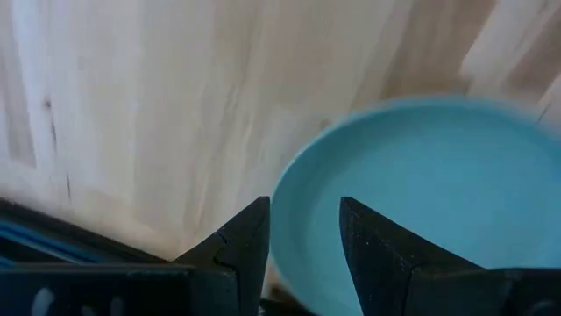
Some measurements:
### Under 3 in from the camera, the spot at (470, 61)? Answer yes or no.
no

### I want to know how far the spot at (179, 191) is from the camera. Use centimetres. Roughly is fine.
About 22 cm from the camera.

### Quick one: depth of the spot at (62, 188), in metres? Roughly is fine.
The depth is 0.24 m.

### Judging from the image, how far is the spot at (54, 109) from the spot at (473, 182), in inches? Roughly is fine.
It comes to 11 in.

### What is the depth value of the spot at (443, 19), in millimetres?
Looks like 138 mm.

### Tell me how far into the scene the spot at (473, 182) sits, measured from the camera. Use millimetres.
Its depth is about 169 mm.

